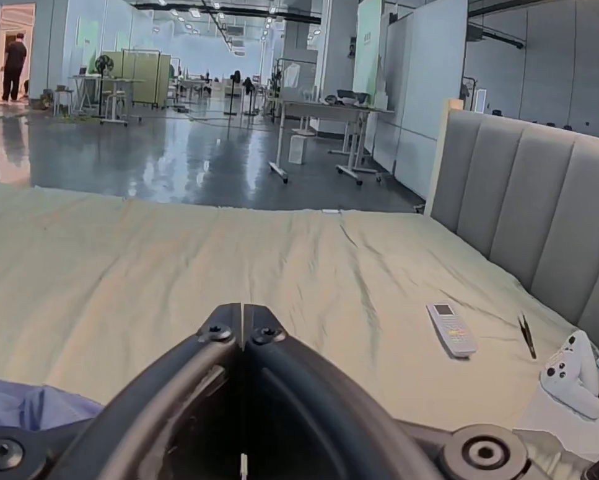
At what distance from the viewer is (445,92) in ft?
8.302

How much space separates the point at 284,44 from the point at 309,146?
289.6 cm

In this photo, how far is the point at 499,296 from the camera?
2.214 feet

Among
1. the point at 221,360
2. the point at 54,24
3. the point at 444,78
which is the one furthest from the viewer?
the point at 54,24

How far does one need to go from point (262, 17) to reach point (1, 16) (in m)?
5.629

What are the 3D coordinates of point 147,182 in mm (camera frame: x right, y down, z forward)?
(-1238, -444, 2666)

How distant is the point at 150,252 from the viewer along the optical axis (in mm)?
676

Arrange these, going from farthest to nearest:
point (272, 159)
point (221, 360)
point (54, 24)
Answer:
1. point (54, 24)
2. point (272, 159)
3. point (221, 360)

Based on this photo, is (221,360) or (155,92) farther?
(155,92)

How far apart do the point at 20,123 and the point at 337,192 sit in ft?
15.546

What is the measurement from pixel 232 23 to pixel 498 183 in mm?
6858

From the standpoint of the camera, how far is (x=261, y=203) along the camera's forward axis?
2553 millimetres

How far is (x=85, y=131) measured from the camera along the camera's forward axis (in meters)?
4.066

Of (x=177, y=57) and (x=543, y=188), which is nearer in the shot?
(x=543, y=188)

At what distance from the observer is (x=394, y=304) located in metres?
0.644

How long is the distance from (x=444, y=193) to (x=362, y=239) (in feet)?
1.133

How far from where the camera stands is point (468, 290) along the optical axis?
2.302ft

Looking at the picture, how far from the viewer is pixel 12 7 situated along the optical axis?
4.237 metres

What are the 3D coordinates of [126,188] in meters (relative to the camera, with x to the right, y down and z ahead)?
(-1.313, -0.353, 2.445)

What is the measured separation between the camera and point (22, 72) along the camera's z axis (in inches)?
196.54

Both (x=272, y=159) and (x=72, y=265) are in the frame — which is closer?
(x=72, y=265)

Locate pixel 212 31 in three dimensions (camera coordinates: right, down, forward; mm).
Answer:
(-1664, -4107, 5966)
